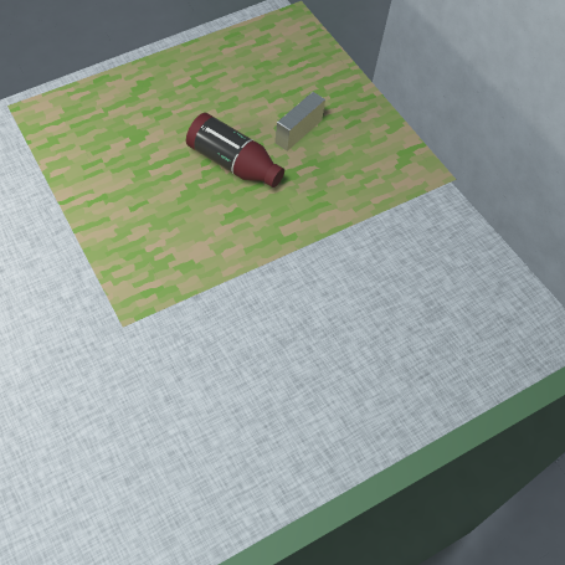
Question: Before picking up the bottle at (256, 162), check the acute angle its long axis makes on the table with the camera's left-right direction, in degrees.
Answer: about 36 degrees

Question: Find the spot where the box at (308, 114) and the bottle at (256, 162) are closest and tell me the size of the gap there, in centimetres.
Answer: about 4 centimeters

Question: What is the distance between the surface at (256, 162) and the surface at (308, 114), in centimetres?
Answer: about 12 centimeters

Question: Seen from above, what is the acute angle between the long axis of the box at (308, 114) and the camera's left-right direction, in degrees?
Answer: about 50 degrees

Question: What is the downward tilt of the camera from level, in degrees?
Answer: about 58 degrees

